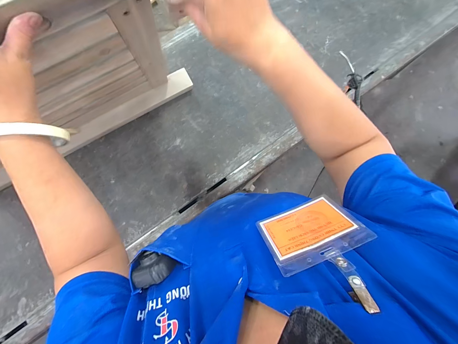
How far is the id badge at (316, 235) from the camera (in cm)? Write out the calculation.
Opposite edges: (279, 270), (372, 231)
Real span ≈ 11.5 cm
Span in the image = √((372 − 279)² + (270 − 231)²) = 101 px
Focal length ≈ 210 px
Depth = focal length × real span / span in the image = 210 × 11.5 / 101 = 23.9 cm
